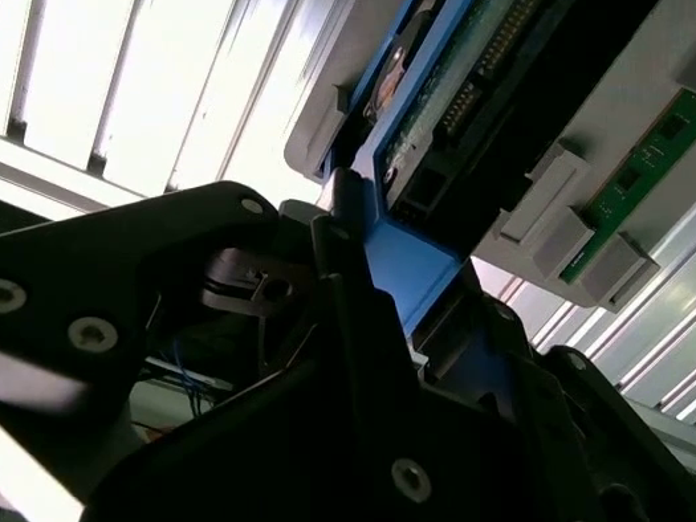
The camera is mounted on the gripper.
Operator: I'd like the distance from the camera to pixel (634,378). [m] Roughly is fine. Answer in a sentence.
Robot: Pixel (634,378) has a depth from the camera of 0.35 m.
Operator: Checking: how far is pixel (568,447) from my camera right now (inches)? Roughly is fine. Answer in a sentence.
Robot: In this image, the depth of pixel (568,447) is roughly 3 in.
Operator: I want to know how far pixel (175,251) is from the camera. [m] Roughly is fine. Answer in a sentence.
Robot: The distance from the camera to pixel (175,251) is 0.09 m.
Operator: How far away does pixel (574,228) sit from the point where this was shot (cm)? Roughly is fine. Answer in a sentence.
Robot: Relative to the camera, pixel (574,228) sits at a depth of 27 cm.
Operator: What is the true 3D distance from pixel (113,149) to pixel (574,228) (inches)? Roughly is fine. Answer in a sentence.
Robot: A string stretched from pixel (113,149) to pixel (574,228) would measure 9 in.
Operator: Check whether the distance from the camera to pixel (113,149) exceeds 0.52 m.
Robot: No
